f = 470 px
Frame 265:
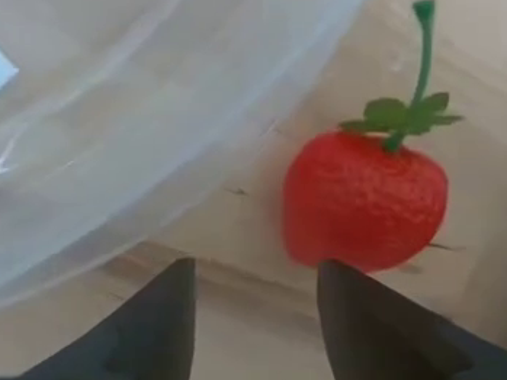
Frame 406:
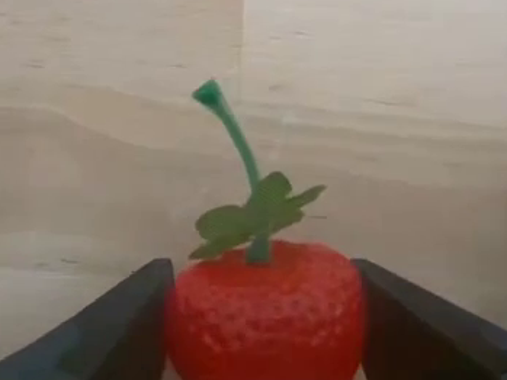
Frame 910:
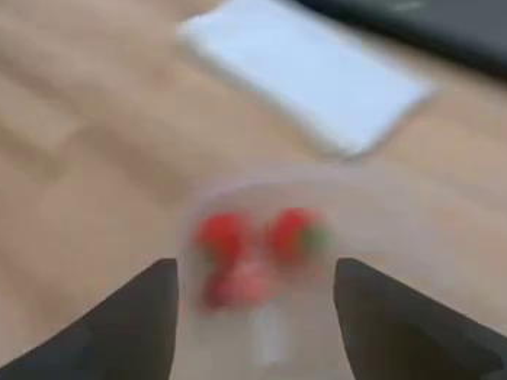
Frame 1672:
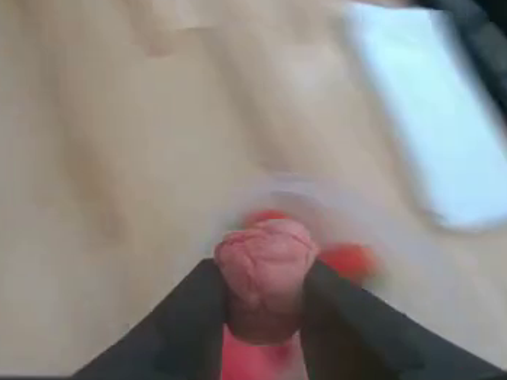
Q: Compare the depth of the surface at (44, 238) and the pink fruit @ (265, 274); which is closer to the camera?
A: the pink fruit @ (265, 274)
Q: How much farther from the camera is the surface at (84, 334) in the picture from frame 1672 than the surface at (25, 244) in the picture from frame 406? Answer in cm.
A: 14.3 centimeters
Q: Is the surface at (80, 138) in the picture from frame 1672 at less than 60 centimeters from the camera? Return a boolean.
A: true
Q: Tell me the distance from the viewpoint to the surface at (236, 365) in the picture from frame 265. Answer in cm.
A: 14.0 centimeters
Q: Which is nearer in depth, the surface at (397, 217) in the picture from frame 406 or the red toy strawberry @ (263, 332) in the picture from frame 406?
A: the red toy strawberry @ (263, 332) in the picture from frame 406
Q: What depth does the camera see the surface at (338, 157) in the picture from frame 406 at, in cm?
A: 11.8 centimeters
